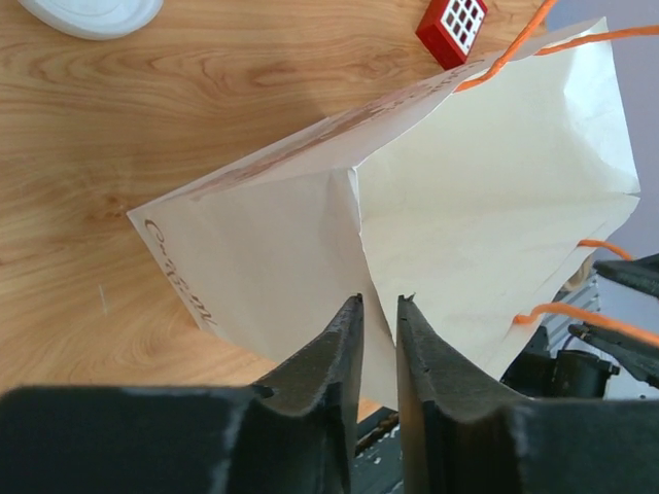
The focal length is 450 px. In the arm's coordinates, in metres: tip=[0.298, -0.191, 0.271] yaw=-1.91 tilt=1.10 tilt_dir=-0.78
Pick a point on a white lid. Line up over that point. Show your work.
White lid: pixel (82, 23)
Going straight down, the gripper lands at: (174, 283)
Gap right in the picture ~ -0.066 m
Gap up in the picture ~ 0.169 m
Picture right, in the arm's axes = (cos(yaw), sin(yaw)) = (cos(-1.91), sin(-1.91)) = (-0.333, -0.943)
Picture up, in the arm's axes = (-sin(yaw), cos(yaw)) = (0.943, -0.333)
Move = gap right * picture right + gap up * picture up = -0.066 * (-0.333, -0.943) + 0.169 * (0.943, -0.333) = (0.181, 0.006) m
New position = tip + move = (0.298, -0.191) + (0.181, 0.006) = (0.479, -0.185) m
Length of the move = sqrt(0.181**2 + 0.006**2) = 0.181 m
Already lined up (within 0.02 m)? 0.181 >= 0.02, so no
